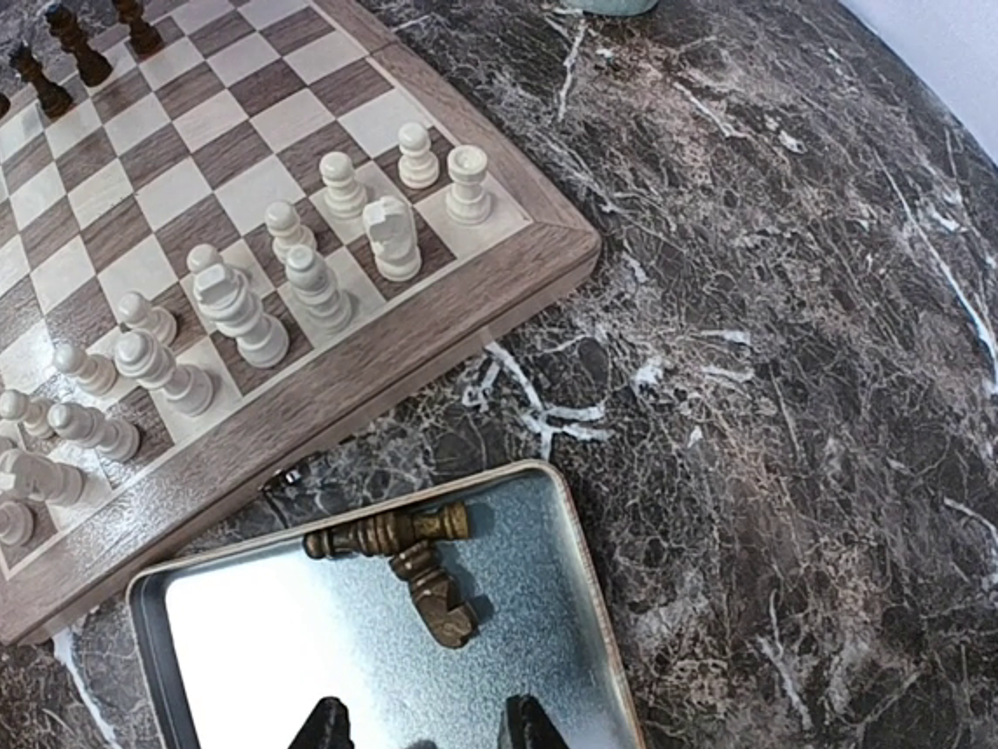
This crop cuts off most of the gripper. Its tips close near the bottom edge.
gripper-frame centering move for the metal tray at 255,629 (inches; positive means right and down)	(-2.5, 2.8)
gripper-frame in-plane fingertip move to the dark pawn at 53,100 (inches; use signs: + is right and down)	(-7.8, -5.3)
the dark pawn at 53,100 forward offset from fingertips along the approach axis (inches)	9.0
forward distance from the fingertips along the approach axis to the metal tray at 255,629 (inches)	3.6
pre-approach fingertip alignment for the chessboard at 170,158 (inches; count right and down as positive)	(-4.6, -3.6)
